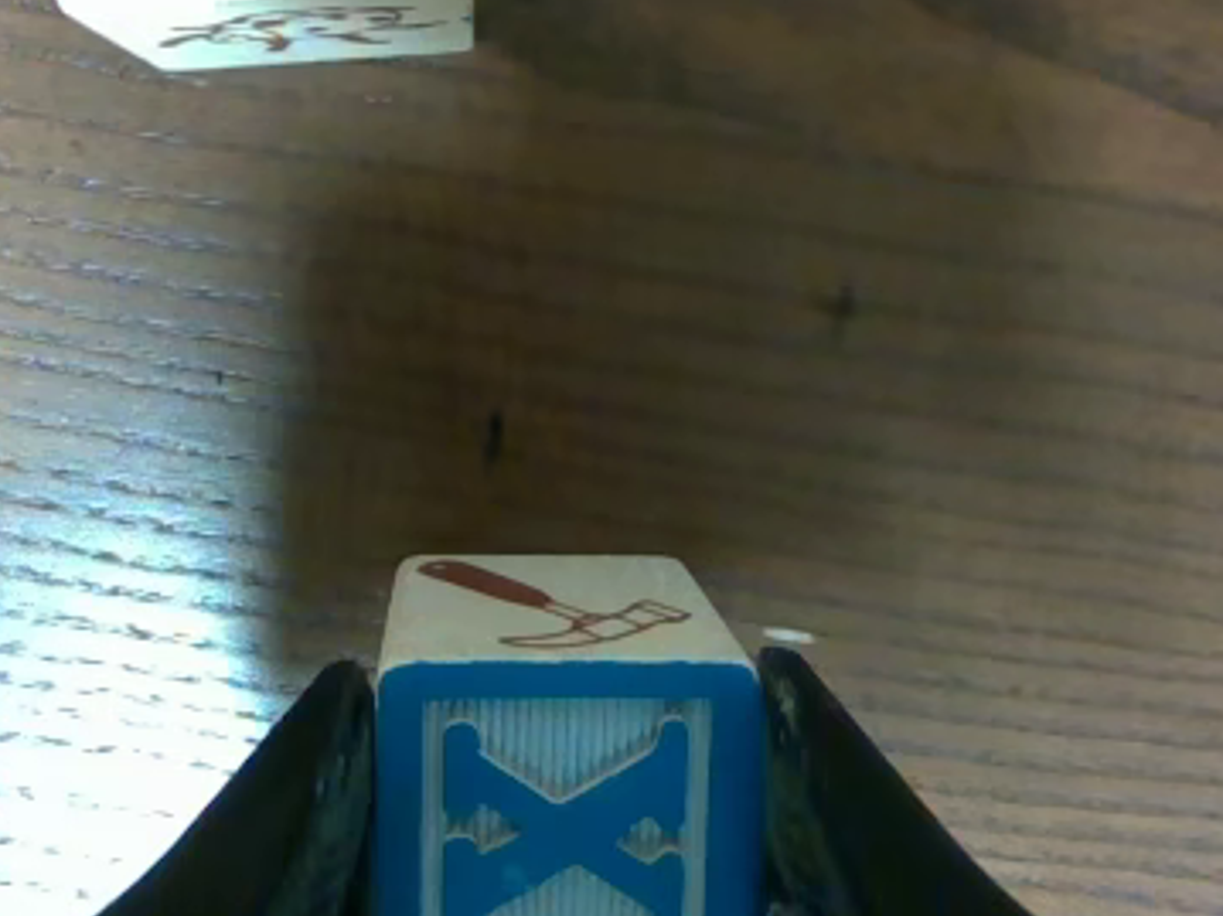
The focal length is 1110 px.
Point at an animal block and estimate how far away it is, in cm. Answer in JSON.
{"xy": [567, 696], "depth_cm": 8.1}
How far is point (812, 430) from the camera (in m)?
0.12
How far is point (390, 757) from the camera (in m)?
0.08
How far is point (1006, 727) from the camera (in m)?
0.12
